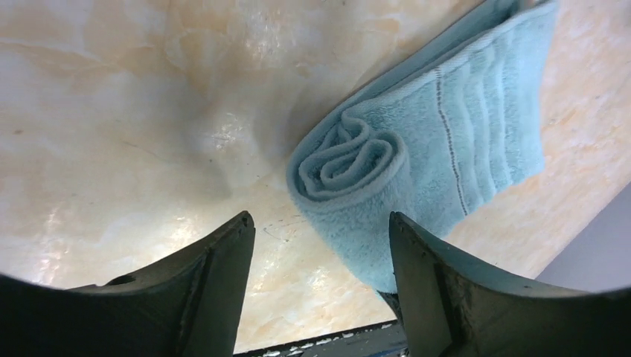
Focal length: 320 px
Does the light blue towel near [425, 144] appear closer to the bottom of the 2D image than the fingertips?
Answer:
No.
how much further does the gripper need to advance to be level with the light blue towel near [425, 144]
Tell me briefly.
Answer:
It's 5.4 centimetres.
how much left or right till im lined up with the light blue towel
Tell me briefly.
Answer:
It comes to 6.1 centimetres to the right.
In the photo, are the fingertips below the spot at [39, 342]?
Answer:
No.
